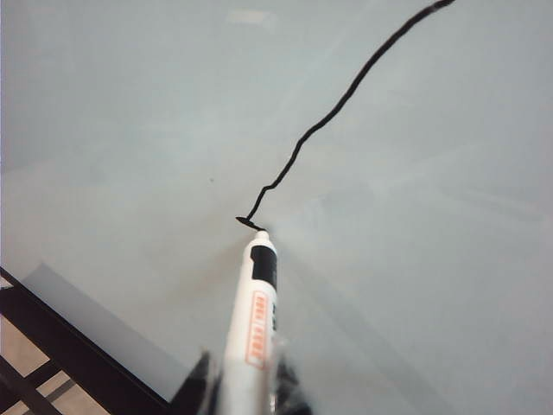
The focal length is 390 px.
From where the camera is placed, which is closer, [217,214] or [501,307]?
[501,307]

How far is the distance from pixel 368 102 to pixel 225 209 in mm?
101

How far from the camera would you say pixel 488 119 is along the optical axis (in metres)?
0.125

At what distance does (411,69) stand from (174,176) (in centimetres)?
14.6

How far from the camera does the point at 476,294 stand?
0.489 ft

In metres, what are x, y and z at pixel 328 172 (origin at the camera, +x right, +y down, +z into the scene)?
(0.020, -0.014, 0.167)

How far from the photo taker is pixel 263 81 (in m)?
0.167

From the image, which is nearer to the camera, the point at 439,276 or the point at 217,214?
the point at 439,276

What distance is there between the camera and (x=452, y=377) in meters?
0.169

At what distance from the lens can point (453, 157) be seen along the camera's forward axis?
13.6 centimetres

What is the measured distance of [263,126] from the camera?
0.581ft

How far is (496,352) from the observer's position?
15.3cm

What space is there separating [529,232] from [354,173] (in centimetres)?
6.4

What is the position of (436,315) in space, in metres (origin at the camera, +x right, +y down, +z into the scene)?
(0.064, 0.045, 0.162)

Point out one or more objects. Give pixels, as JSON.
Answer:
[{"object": "pen", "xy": [252, 324]}, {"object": "whiteboard", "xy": [130, 104]}]

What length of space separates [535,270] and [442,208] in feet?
0.117

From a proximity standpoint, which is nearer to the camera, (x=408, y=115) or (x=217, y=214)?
(x=408, y=115)

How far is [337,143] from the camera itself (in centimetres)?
15.9
